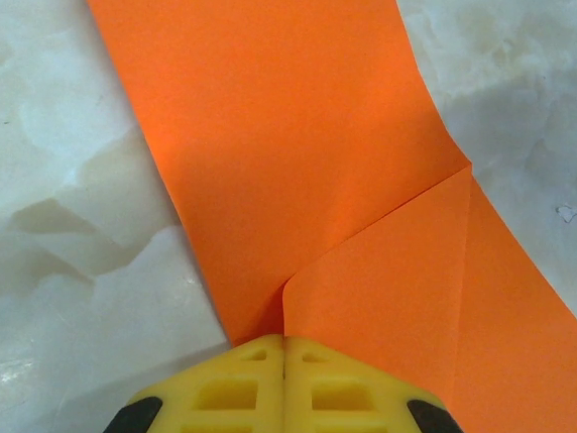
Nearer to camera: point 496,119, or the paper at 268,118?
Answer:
The paper at 268,118
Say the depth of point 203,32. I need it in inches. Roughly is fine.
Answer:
4 in
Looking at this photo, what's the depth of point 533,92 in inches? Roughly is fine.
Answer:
6 in
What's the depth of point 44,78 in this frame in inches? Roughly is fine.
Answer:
3 in
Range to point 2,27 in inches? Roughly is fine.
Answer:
3 in
